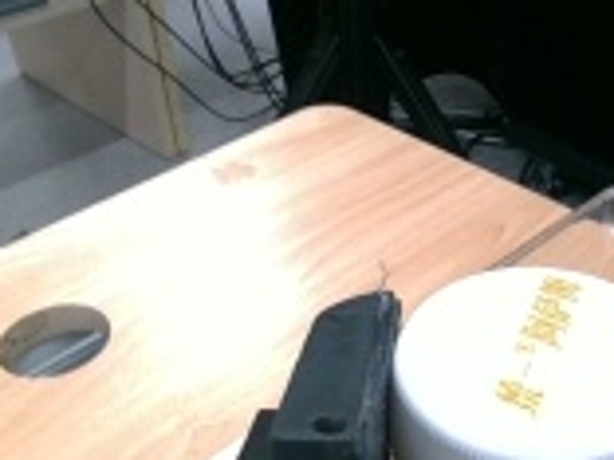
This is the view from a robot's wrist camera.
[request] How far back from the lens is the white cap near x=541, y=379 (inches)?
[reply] It's roughly 3.3 inches from the lens.
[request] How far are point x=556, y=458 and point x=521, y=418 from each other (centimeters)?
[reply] Estimated: 0.6 centimeters.
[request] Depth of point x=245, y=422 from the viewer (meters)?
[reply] It's about 0.357 meters away.
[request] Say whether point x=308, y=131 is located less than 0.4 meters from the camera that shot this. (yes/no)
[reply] no
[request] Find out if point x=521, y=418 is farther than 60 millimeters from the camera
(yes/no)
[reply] yes
